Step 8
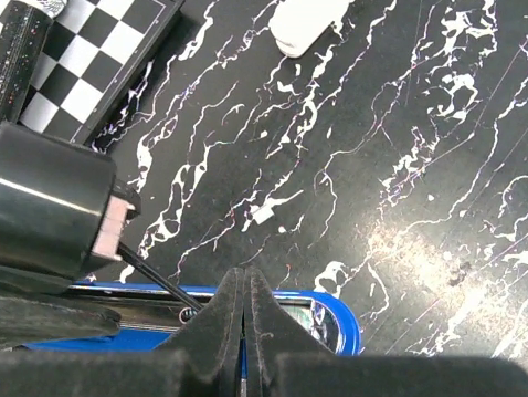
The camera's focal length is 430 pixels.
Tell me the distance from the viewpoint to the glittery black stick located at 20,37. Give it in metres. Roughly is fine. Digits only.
0.42

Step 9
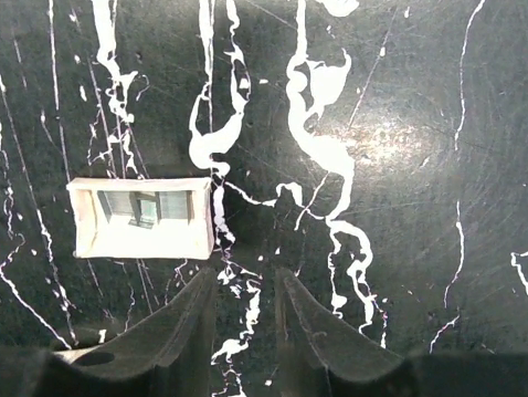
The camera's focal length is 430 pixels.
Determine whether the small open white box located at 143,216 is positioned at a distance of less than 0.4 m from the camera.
yes

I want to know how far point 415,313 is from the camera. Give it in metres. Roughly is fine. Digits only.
0.21

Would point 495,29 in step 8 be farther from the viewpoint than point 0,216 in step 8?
yes

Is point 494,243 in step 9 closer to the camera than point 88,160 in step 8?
no

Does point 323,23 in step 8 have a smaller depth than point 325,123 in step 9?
no

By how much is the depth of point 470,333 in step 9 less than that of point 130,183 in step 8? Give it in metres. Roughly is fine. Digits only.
0.22

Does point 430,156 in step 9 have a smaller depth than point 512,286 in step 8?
yes

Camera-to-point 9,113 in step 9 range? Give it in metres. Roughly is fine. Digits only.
0.16

